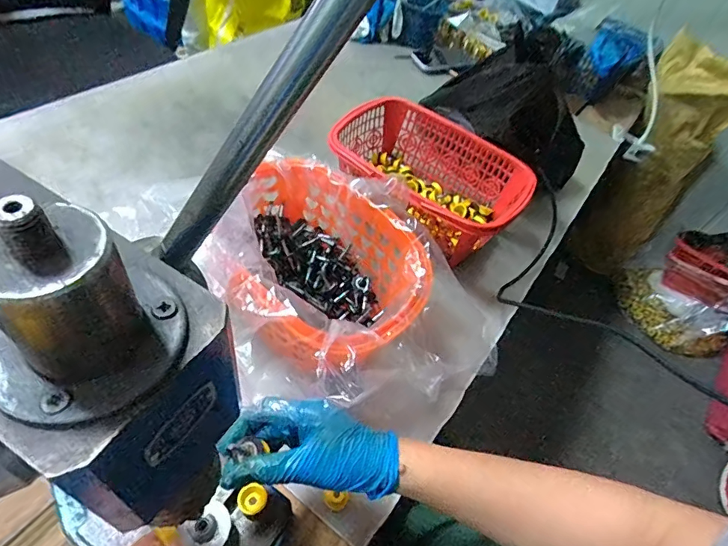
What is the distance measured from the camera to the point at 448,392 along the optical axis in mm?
538

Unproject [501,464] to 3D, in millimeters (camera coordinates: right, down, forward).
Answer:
(108, 151, 357)

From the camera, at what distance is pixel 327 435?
34.4 cm

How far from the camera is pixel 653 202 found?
123.7cm

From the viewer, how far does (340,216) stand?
56.5 centimetres

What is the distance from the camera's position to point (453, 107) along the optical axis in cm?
78.3

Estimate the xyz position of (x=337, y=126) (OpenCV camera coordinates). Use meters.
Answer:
(-0.036, -0.204, 0.633)

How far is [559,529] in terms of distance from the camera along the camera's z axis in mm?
334

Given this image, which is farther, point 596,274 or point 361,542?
point 596,274

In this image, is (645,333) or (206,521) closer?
(206,521)

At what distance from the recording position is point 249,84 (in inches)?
34.08

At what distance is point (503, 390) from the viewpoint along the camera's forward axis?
53.52 inches

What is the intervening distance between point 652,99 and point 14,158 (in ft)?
4.05

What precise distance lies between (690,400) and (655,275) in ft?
1.24

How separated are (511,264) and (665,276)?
96.9cm

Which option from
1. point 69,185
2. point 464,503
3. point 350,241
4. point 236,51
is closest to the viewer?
point 464,503

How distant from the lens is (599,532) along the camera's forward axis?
1.063 feet

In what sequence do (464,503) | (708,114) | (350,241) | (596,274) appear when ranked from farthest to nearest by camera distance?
(596,274) > (708,114) > (350,241) > (464,503)

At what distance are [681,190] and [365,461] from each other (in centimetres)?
125.4

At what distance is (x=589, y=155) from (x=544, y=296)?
562mm

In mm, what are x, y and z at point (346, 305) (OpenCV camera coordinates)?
(-22, 40, 562)

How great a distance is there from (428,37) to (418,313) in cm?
99.6

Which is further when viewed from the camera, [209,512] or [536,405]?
[536,405]
